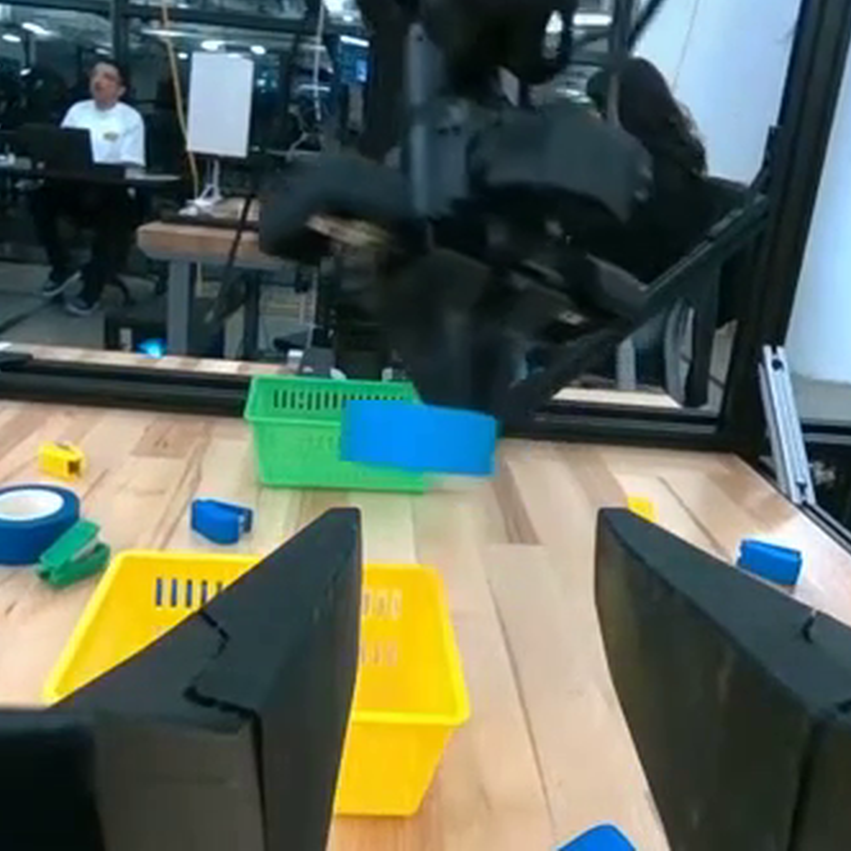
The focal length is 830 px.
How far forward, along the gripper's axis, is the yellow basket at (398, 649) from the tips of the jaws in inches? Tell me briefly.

Around 9.5 inches to go.

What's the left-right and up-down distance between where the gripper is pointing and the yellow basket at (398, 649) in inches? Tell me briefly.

Translate 0.6 inches left and 7.8 inches down.

